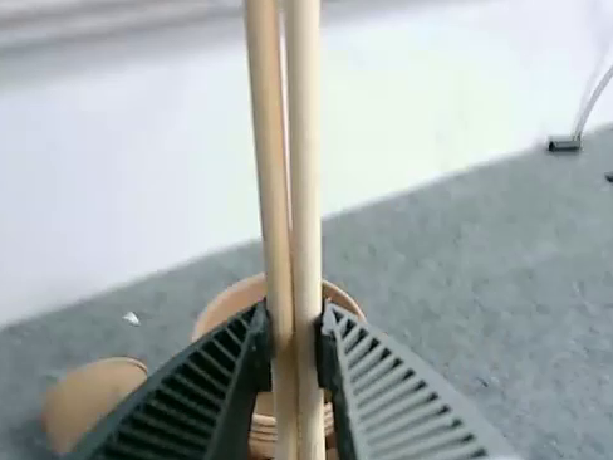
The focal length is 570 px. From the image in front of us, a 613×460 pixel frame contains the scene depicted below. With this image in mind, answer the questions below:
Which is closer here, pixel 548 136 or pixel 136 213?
pixel 136 213

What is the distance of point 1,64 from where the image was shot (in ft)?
1.233

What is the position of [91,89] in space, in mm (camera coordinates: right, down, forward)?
(-155, -101, 411)

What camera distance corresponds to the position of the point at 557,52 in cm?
61.4

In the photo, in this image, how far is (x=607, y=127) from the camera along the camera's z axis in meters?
0.719

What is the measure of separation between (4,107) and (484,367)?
39.4 cm

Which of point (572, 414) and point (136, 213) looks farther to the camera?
point (136, 213)

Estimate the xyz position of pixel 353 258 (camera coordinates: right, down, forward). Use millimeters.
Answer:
(45, 27, 538)

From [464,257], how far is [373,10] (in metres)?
0.236

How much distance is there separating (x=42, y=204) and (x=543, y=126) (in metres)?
0.545

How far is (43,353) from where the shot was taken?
1.507 feet

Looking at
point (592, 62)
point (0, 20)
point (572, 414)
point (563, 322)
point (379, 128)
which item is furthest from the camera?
point (592, 62)

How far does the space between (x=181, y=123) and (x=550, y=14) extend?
0.394 m

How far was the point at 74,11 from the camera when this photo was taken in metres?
0.358

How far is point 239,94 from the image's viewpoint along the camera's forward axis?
467mm

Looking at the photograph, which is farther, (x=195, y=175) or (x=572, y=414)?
(x=195, y=175)

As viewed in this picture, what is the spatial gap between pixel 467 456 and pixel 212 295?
0.436 metres

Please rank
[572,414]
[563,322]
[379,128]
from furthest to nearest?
[379,128], [563,322], [572,414]

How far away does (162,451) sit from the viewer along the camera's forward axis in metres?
0.088

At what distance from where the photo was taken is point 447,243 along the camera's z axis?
0.550 m

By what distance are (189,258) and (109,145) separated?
0.139 metres

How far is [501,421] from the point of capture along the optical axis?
0.397m

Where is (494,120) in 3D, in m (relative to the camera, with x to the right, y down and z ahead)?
(0.207, -0.121, 0.626)
